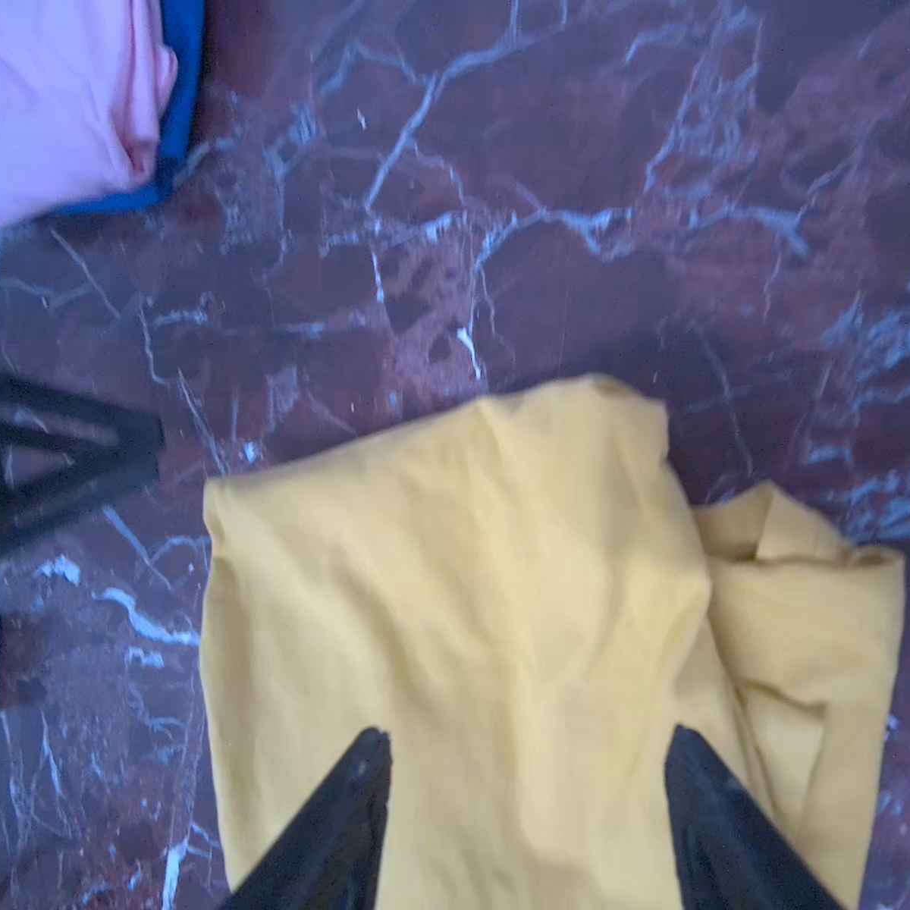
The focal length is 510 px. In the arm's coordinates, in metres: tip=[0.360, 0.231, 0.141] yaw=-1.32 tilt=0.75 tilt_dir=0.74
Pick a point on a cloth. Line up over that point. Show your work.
Cloth: pixel (472, 585)
Where the gripper would land: (629, 653)
Offset right in the image ≈ -0.067 m
Offset up in the image ≈ 0.021 m
Image right, in the arm's axes = (cos(yaw), sin(yaw)) = (cos(-1.32), sin(-1.32)) = (0.248, -0.969)
Image up, in the arm's axes = (-sin(yaw), cos(yaw)) = (0.969, 0.248)
Move = offset right × image right + offset up × image up = -0.067 × (0.248, -0.969) + 0.021 × (0.969, 0.248) = (0.004, 0.070) m
New position = tip + move = (0.360, 0.231) + (0.004, 0.070) = (0.364, 0.301) m
Distance to move = √(0.004² + 0.070²) = 0.070 m
Lined up before the move (within 0.02 m)? 0.070 ≥ 0.02, so no
